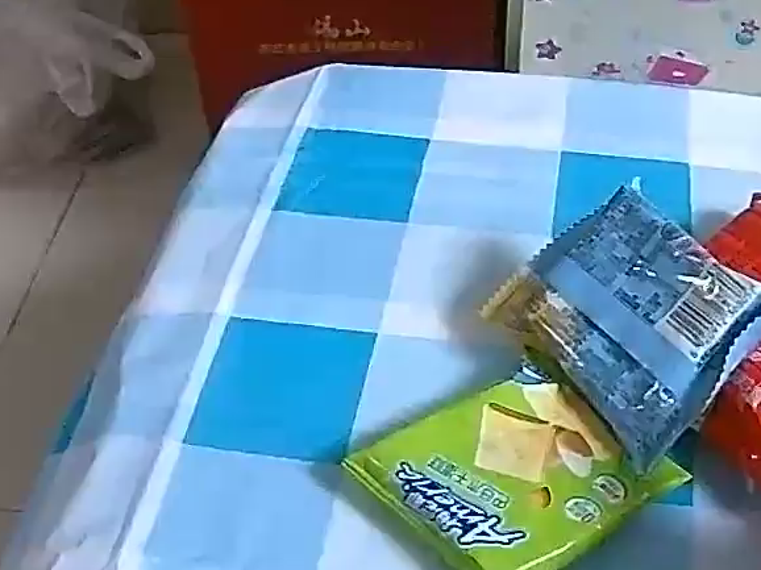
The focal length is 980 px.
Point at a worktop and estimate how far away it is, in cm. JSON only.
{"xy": [340, 240], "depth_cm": 36.3}
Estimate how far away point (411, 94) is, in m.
0.418
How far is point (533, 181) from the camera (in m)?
0.382
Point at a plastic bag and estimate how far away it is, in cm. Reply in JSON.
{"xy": [37, 66], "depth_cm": 69.5}
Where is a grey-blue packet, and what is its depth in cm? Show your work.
Location: (629, 316)
Endpoints: (572, 388), (701, 246)
Apparent size = sqrt((701 - 572)**2 + (388 - 246)**2) = 192 px
Real size ~ 5.8 cm
Distance = focal length * real size / apparent size = 980 * 5.8 / 192 = 29.6 cm
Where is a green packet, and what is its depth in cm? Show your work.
Location: (485, 502)
Endpoints: (455, 397), (583, 556)
Apparent size = sqrt((583 - 455)**2 + (556 - 397)**2) = 204 px
Real size ~ 6.2 cm
Distance = focal length * real size / apparent size = 980 * 6.2 / 204 = 29.8 cm
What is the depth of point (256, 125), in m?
0.408
